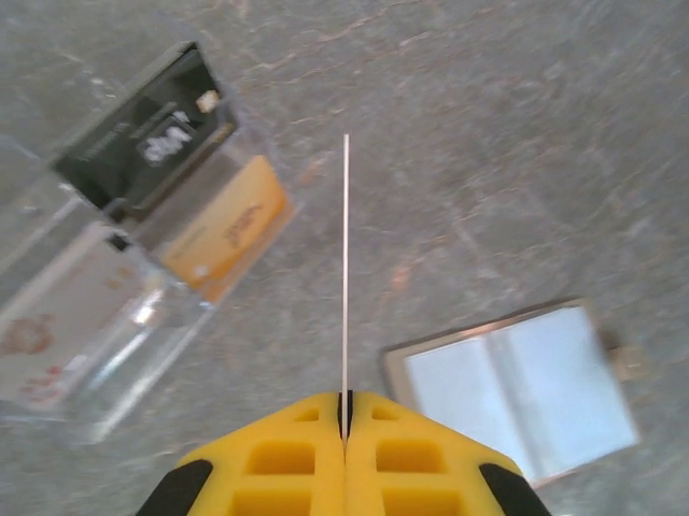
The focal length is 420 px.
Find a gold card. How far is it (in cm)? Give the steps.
Location: (216, 247)
Opposite edges: (186, 281), (276, 177)
Apparent span = √((276 − 186)² + (281 − 177)²) = 138 px
Physical span ≈ 8.5 cm
Depth = focal length × physical span / apparent span = 420 × 8.5 / 138 = 25.9 cm
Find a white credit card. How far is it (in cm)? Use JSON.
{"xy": [54, 323], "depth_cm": 20.3}
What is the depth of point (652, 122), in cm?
37.4
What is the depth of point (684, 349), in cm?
30.9
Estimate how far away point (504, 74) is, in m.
0.37
